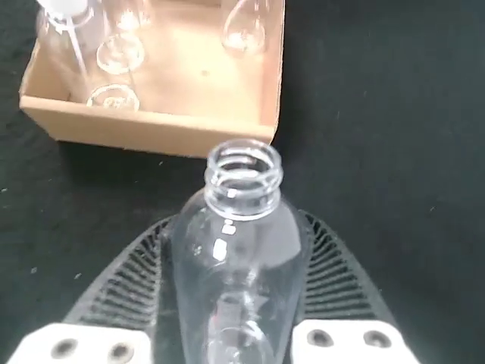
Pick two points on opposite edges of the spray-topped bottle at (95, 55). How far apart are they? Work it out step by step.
Actual span ≈ 7.2 cm
Edges: (49, 55), (144, 55)
Span in the image = 144 - 49 = 95 px
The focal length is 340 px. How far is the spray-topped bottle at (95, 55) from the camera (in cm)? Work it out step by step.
Distance = focal length * actual span / span in the image = 340 * 7.2 / 95 = 25.8 cm
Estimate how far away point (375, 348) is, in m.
0.075
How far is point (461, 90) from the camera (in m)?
0.289
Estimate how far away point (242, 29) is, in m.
0.292
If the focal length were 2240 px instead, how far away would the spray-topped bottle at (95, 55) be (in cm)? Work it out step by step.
Distance = focal length * actual span / span in the image = 2240 * 7.2 / 95 = 169.8 cm
